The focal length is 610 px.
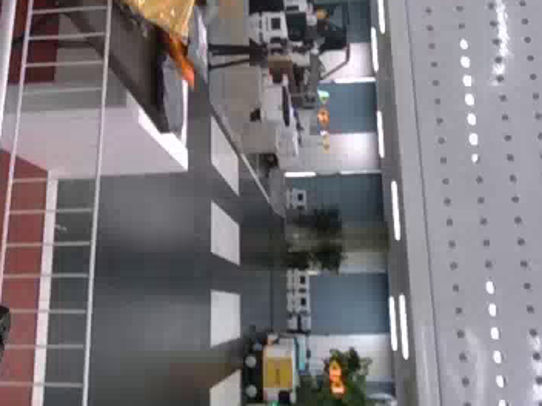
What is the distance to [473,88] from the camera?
0.472m

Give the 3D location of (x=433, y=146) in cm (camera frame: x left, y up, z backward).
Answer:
(-12.4, 4.4, -46.7)

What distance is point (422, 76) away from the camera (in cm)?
47.8

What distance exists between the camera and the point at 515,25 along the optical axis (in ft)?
1.569

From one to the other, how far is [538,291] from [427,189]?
104mm

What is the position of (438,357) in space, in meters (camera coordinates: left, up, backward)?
(-0.116, -0.108, -0.438)

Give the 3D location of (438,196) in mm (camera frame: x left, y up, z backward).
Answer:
(-125, 6, -460)

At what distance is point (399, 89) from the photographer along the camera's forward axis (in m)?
0.478

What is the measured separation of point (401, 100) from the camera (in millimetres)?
476

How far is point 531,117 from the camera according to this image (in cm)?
46.3

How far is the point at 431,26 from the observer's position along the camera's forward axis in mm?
485

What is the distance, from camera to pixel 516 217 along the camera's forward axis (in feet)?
1.481

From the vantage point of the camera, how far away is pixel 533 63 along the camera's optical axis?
47.1cm
